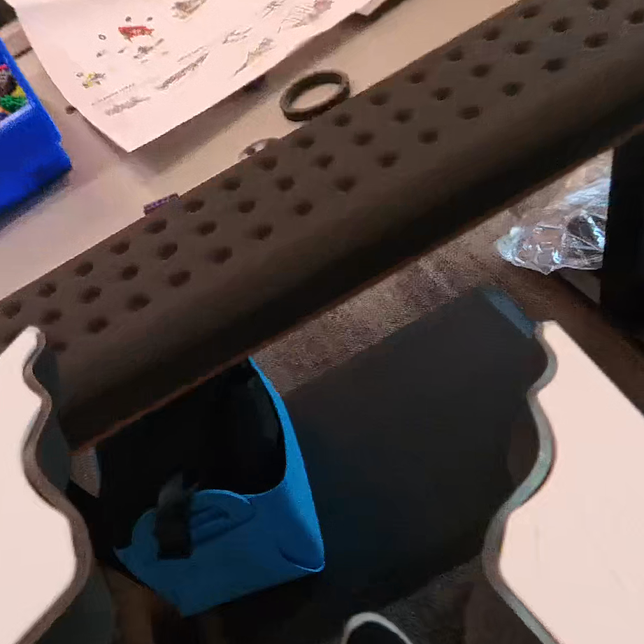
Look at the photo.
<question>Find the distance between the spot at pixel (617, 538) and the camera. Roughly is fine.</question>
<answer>Estimated at 7 centimetres.</answer>
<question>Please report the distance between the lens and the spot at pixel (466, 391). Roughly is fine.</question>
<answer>About 111 centimetres from the camera.</answer>
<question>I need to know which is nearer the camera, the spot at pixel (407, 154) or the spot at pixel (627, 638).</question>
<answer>Should be the spot at pixel (627, 638).</answer>
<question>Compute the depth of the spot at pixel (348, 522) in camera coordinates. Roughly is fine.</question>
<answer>About 100 centimetres from the camera.</answer>
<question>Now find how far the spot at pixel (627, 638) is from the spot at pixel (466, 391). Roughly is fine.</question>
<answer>It comes to 108 centimetres.</answer>
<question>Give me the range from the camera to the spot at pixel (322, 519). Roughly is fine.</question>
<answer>It's 102 centimetres away.</answer>
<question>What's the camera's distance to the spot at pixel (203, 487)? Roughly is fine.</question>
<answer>That's 80 centimetres.</answer>
